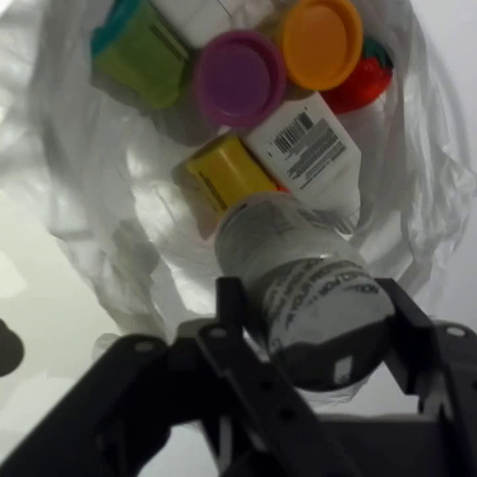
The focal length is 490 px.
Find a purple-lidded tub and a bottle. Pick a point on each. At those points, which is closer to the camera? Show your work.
Purple-lidded tub: pixel (240, 79), depth ≈ 26.8 cm
Bottle: pixel (279, 241), depth ≈ 16.4 cm
Depths: 16.4 < 26.8
Closer: bottle
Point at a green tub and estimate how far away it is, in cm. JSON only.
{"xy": [144, 60], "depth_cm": 26.2}
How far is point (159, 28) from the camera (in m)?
0.261
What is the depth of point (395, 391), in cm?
47.4
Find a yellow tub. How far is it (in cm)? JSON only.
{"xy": [230, 171], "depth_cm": 30.3}
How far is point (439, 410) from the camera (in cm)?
10.2
